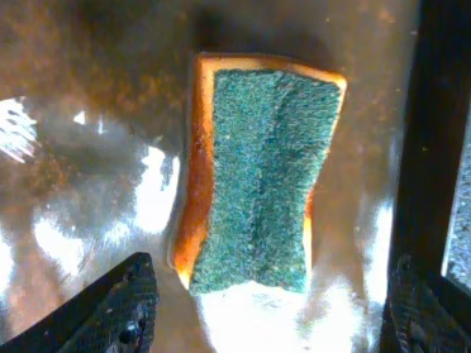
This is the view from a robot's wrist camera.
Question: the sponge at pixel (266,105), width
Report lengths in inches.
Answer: 1.9 in

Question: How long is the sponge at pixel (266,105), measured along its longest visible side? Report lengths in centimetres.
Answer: 8.4 cm

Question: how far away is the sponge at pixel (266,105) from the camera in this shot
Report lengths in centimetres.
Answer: 13.8 cm

